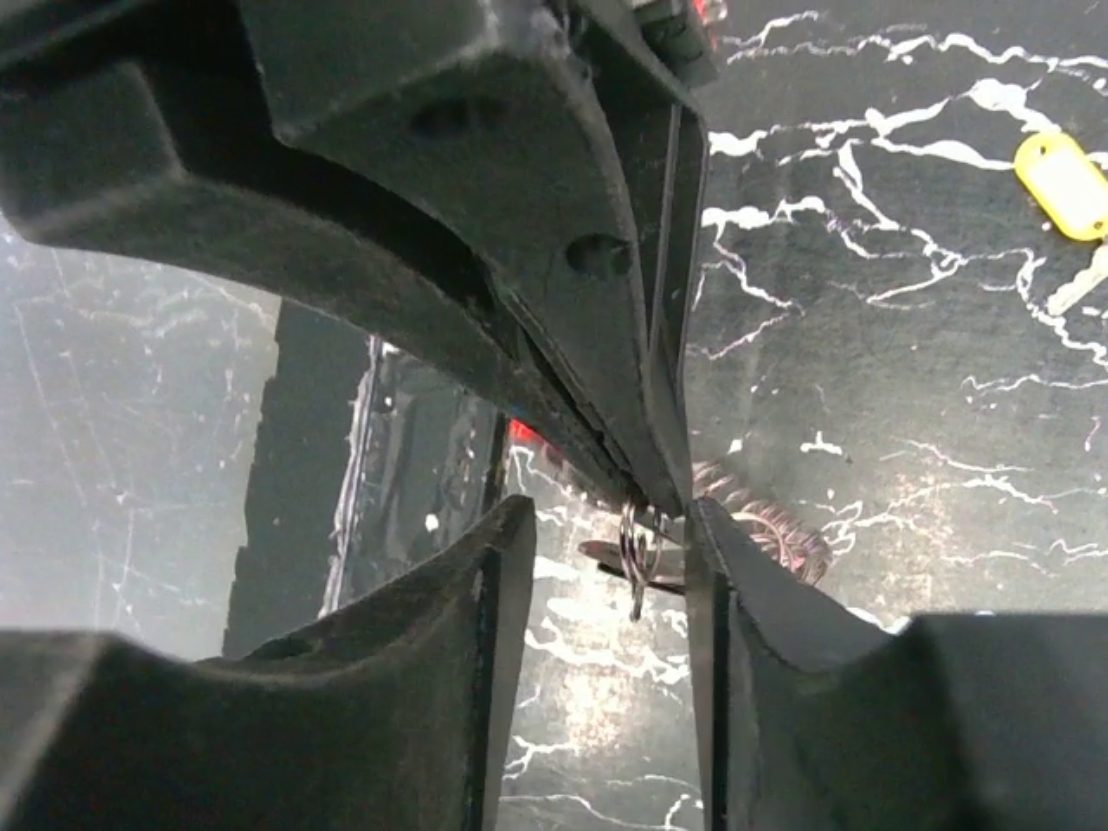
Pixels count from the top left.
the yellow tag at (1079, 199) estimated length:
4.8 cm
distance camera to the yellow tag at (1079, 199):
28.7 cm
width of the yellow tag at (1079, 199):
2.4 cm
